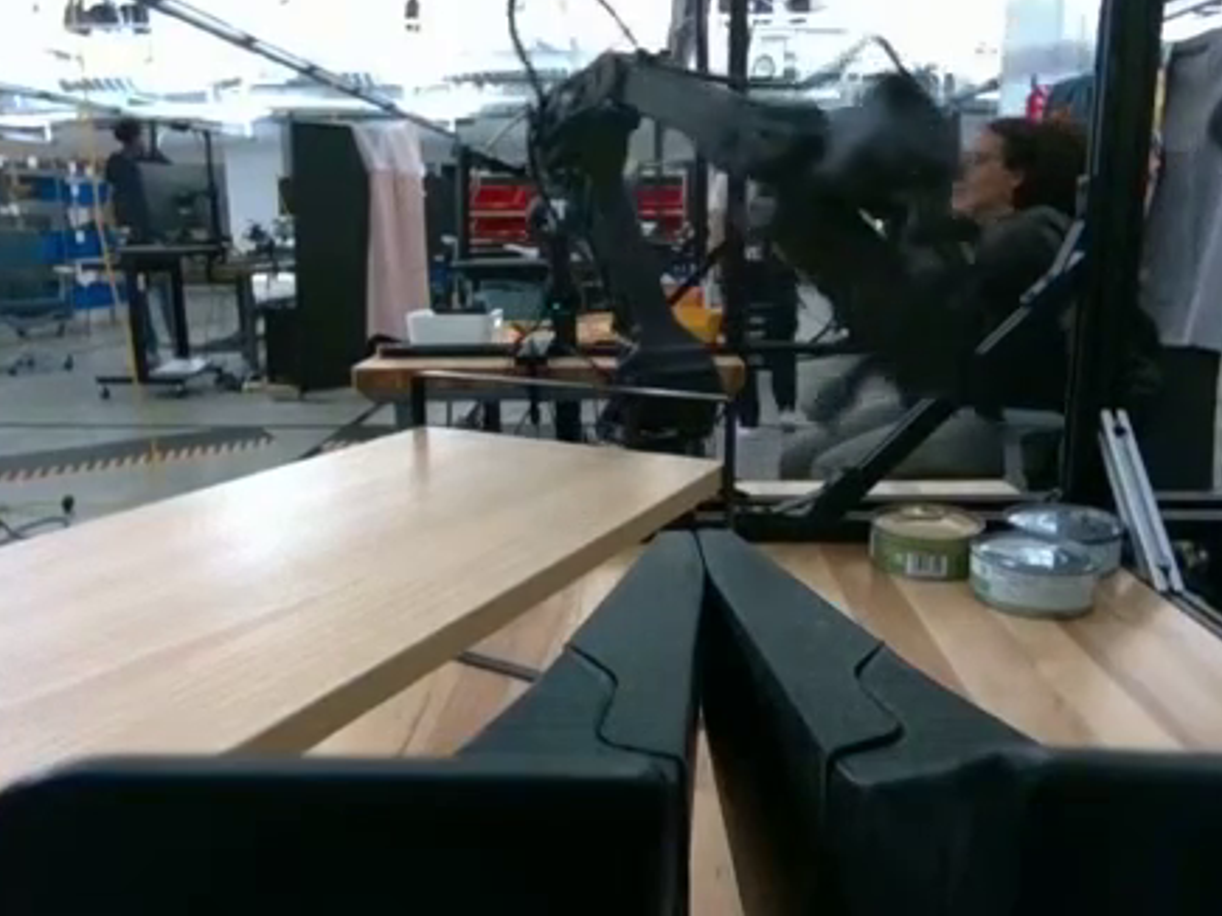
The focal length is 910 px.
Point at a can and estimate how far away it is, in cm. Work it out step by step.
Location: (925, 535)
Opposite edges: (872, 543), (967, 543)
Apparent span = 967 - 872 = 95 px
Real span ~ 7.0 cm
Distance = focal length * real span / apparent span = 910 * 7.0 / 95 = 67.1 cm
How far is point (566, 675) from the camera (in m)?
0.07
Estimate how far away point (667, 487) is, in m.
0.40
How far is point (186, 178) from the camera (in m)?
5.08
